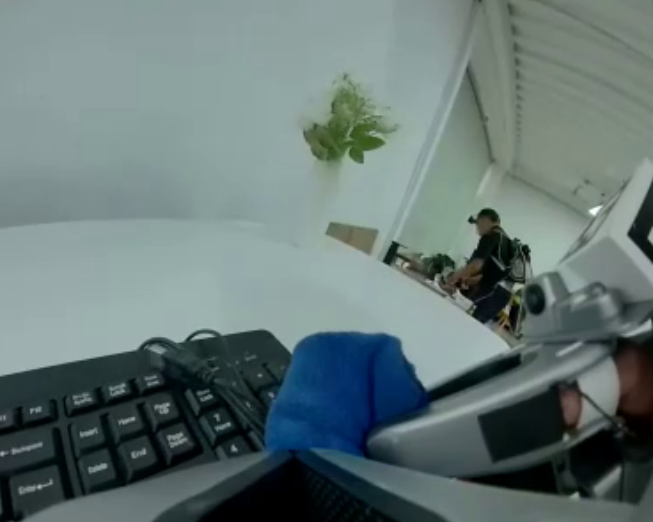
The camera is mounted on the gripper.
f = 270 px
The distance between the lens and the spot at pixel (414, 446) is 83mm.
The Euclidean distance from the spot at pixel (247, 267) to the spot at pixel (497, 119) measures 3689mm.
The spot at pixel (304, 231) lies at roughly 536mm from the camera.
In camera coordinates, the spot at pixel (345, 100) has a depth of 407mm.
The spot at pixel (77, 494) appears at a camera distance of 51mm.
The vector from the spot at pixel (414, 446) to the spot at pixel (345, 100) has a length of 456mm.
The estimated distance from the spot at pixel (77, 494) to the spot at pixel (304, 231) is 509mm.
